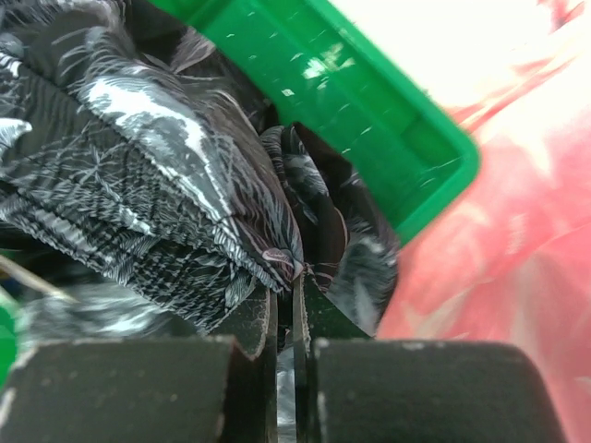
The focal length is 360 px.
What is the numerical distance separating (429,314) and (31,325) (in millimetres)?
285

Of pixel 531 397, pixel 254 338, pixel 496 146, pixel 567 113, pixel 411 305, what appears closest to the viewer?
pixel 531 397

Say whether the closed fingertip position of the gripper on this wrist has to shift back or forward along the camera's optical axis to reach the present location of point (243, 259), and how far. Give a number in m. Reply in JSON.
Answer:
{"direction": "back", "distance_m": 0.039}

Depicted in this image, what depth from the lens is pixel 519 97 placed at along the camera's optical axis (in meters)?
0.215

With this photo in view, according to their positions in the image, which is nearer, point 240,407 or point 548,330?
point 240,407

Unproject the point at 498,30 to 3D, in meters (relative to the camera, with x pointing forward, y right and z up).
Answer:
(0.274, 0.157, 0.147)

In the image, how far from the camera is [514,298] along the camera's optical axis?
0.608ft

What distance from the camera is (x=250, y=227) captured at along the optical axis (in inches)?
4.57

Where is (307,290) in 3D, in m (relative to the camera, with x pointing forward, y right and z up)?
(0.110, 0.004, -0.021)

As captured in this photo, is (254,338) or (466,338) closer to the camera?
(254,338)

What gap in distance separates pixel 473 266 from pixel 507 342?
63mm

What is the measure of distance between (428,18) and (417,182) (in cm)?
12.9

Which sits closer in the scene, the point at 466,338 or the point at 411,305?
the point at 466,338

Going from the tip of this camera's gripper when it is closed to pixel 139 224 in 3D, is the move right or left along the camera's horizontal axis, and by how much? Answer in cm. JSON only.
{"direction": "left", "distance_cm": 4.8}

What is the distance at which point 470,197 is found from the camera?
0.231 m

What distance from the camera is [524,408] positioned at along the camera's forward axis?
0.031 metres

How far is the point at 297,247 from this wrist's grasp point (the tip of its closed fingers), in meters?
0.025

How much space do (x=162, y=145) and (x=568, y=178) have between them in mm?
199

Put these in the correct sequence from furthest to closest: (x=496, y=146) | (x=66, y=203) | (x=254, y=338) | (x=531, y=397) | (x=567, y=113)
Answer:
(x=496, y=146), (x=567, y=113), (x=66, y=203), (x=254, y=338), (x=531, y=397)

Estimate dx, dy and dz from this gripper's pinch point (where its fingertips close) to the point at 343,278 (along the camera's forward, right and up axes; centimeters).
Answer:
(3.9, 2.8, -0.8)

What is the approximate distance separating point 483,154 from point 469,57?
4.03 inches

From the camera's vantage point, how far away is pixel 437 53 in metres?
0.277

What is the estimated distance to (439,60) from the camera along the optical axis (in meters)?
0.278

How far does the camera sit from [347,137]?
27.8cm

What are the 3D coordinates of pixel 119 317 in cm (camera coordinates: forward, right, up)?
(26.2, -12.7, -6.9)

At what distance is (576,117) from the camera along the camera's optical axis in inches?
7.31

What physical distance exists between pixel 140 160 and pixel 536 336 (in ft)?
0.592
